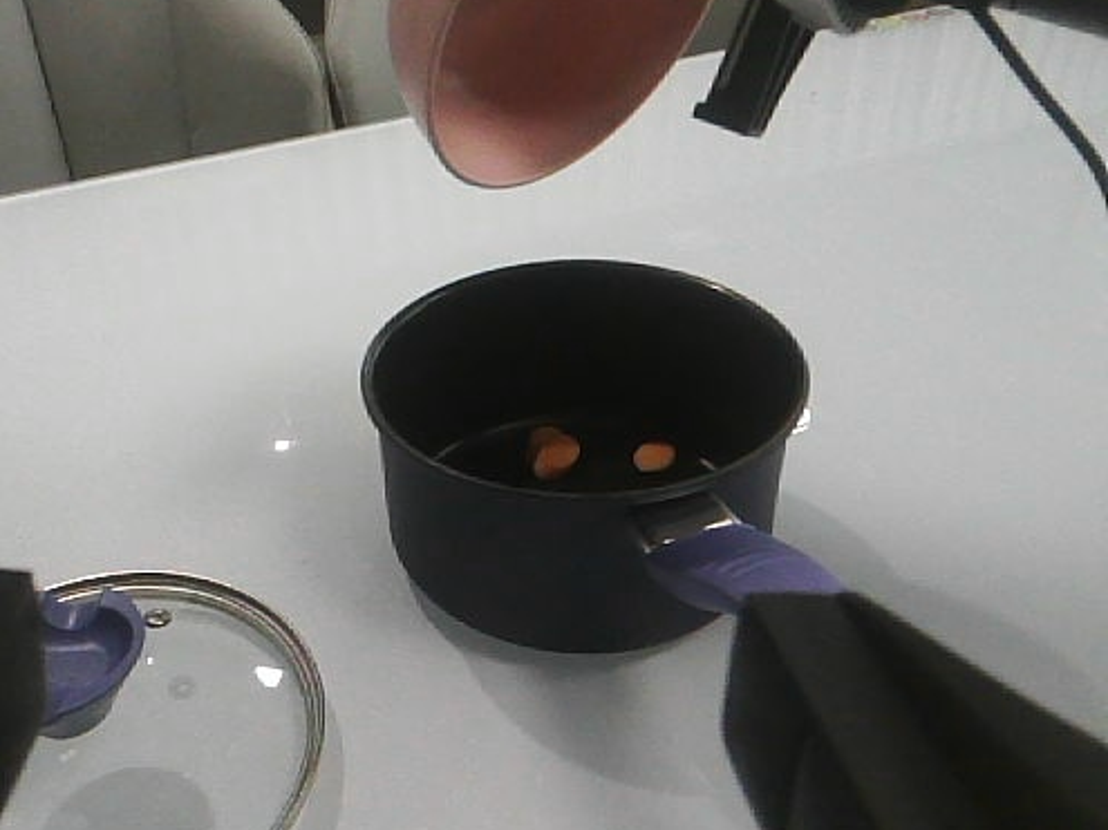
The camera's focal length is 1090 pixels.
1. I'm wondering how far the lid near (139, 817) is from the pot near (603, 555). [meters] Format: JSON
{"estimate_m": 0.183}
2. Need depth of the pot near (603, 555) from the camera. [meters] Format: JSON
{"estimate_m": 0.375}
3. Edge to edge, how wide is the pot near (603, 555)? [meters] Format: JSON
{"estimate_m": 0.150}
